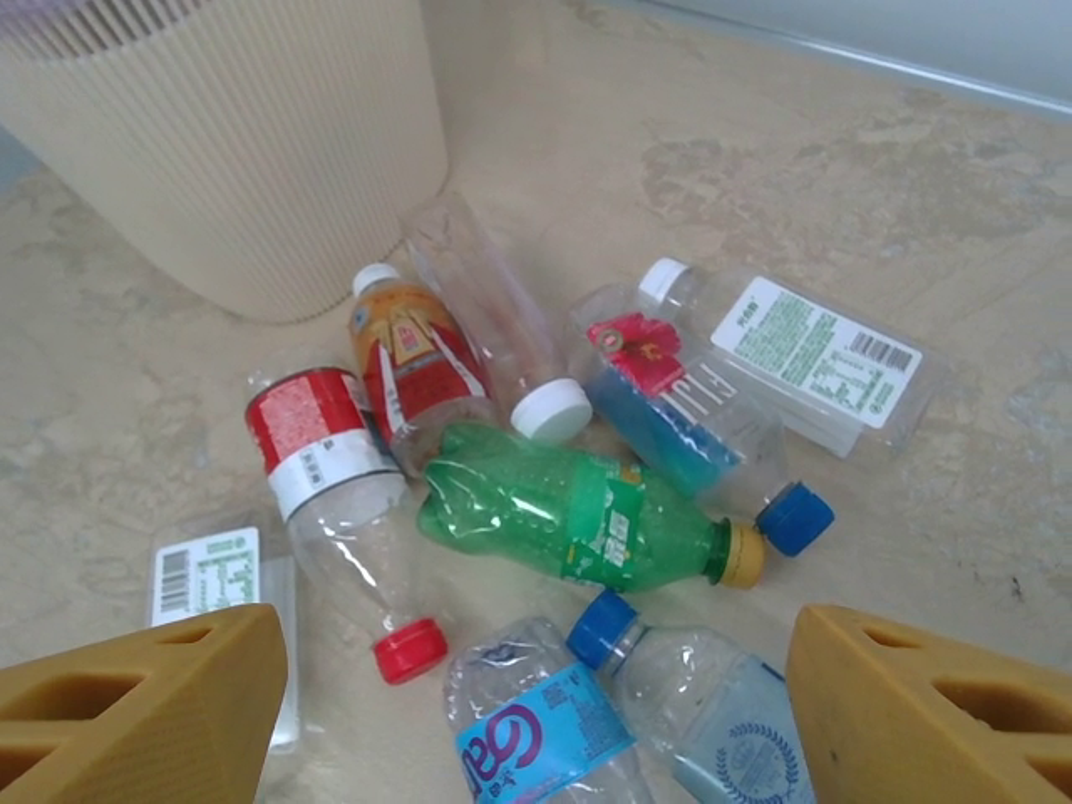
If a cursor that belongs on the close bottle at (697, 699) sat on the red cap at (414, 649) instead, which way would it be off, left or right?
left
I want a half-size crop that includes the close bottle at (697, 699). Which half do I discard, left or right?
left
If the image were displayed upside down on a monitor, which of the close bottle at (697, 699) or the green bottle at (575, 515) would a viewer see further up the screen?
the close bottle
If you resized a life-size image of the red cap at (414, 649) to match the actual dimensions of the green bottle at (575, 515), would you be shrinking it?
no
